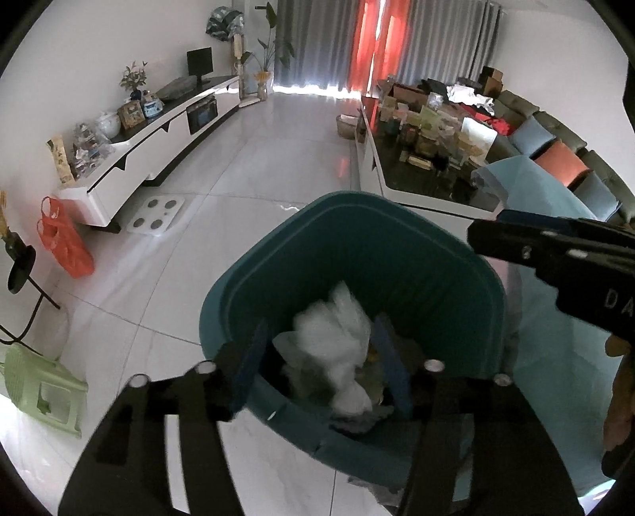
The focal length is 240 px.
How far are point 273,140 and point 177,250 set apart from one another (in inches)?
47.77

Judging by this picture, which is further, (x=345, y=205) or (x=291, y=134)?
(x=291, y=134)

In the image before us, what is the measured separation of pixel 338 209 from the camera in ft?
0.648

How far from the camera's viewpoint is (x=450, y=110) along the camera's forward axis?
5.519 ft

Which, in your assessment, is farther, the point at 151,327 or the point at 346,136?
the point at 346,136

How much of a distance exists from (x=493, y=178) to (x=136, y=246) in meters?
1.363

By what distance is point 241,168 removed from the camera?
145.0cm

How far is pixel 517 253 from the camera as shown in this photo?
75 millimetres

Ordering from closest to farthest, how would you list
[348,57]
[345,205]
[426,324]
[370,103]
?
[345,205] → [426,324] → [370,103] → [348,57]

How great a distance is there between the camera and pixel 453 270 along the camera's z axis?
0.610 feet

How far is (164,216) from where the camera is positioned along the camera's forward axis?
1092 millimetres

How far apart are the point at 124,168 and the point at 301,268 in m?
1.346

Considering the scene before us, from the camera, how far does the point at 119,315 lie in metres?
0.719

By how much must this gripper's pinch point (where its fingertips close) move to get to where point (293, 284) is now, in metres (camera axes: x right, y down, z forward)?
(-0.021, -0.012, 0.072)

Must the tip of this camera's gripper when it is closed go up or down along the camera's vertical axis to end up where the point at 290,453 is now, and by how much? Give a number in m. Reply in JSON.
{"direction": "down", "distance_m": 0.512}

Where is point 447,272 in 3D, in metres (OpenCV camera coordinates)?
(0.111, 0.012, 0.190)

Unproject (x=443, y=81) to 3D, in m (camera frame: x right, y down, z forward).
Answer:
(1.770, -2.528, 2.474)

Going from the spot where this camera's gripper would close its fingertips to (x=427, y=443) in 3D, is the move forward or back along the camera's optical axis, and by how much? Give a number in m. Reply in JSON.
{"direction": "back", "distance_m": 0.090}

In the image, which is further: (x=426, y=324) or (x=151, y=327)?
(x=151, y=327)

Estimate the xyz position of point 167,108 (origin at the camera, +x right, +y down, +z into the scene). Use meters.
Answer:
(-1.049, -1.031, 1.196)

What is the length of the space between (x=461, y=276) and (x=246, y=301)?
173mm

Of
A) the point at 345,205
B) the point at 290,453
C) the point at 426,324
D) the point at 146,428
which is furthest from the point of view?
the point at 290,453

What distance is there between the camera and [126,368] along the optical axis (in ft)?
1.982

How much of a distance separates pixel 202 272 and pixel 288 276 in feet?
2.819

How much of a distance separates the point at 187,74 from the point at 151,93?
682 millimetres

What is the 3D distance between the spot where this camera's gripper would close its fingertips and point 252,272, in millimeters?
56

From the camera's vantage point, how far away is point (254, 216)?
1.166 metres
